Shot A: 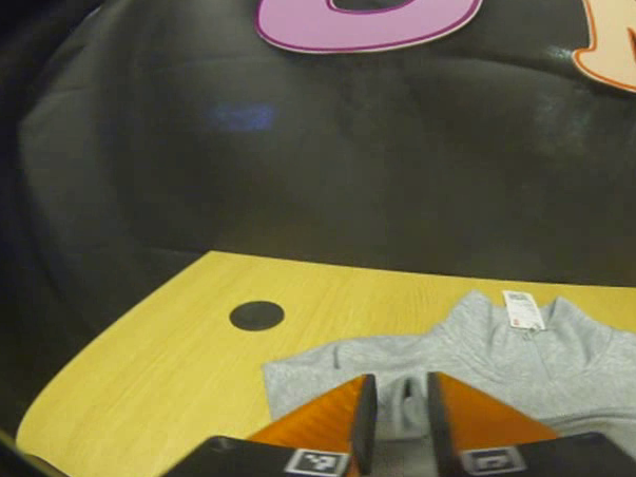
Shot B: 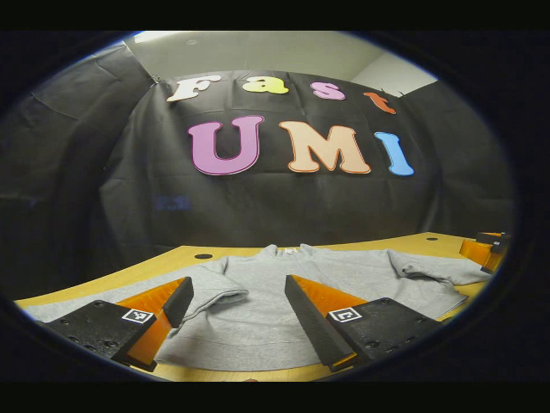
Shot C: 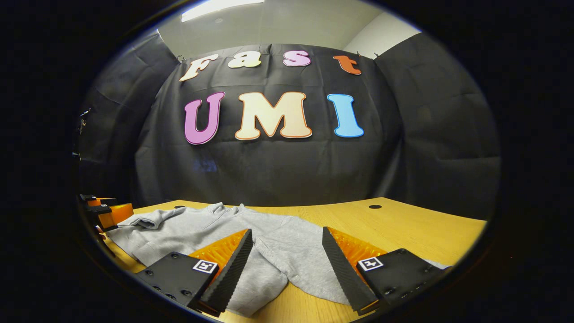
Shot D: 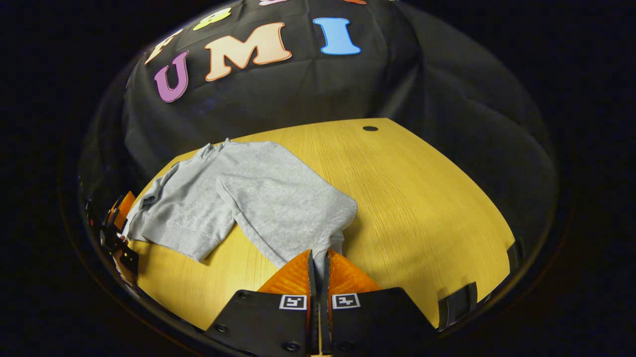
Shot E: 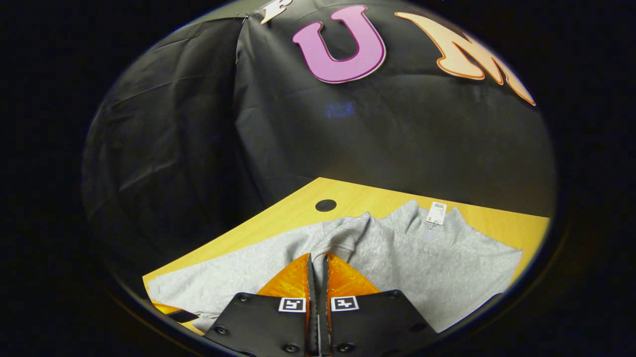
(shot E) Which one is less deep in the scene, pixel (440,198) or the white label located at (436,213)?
the white label located at (436,213)
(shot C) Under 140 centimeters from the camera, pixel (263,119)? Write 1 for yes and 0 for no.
1
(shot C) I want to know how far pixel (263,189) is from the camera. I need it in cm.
64.6 centimeters
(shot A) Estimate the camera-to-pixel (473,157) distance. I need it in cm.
34.4 centimeters
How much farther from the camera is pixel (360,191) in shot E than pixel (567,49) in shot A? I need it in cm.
20.0 centimeters
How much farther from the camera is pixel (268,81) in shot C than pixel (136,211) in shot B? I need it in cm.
9.0 centimeters
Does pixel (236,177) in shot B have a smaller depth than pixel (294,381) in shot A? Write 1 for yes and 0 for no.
0
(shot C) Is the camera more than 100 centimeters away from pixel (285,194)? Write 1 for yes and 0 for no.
0
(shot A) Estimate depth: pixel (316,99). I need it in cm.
35.6 centimeters
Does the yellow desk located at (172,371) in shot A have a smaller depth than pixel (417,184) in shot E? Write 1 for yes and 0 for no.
1
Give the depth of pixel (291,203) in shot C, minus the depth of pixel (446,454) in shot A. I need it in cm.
56.9 centimeters
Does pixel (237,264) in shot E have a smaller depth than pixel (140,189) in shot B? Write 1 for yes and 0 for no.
1
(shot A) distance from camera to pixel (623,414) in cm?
13.7 centimeters
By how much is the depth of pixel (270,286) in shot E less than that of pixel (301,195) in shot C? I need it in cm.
56.6 centimeters
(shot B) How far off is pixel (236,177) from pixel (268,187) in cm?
12.1 centimeters
